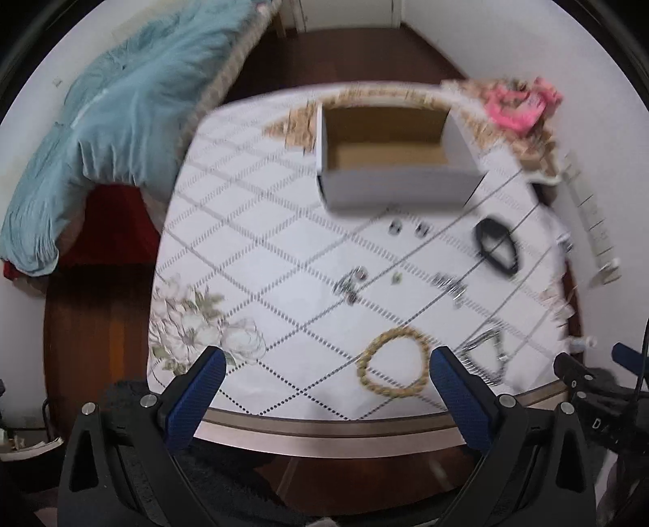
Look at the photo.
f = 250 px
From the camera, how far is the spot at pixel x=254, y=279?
27.3 cm

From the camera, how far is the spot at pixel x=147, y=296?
79.6 cm

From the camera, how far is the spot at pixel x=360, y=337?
24.2 cm

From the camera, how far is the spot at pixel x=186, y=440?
6.6 cm

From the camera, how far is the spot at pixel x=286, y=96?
37.1 cm

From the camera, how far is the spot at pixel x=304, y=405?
22.9 cm

